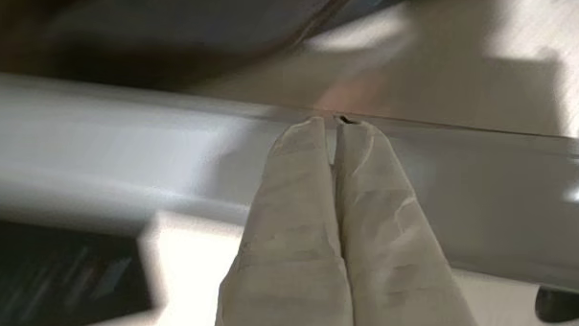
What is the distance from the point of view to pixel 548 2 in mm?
397

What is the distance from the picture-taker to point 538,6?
39.9cm

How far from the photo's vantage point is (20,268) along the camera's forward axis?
50.7cm

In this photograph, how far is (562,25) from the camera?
1.292 feet

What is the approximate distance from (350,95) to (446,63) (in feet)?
0.220

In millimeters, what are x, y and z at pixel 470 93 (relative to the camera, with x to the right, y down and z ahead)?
(117, -45, 409)

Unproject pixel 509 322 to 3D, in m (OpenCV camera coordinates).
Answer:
(0.137, 0.100, 0.391)

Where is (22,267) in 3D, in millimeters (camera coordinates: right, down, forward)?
(-224, 87, 506)

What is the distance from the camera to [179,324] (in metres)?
0.459

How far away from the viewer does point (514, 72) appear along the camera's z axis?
401 mm

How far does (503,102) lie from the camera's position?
40.2 cm

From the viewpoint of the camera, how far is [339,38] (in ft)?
1.439

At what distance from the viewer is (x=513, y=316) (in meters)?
0.391
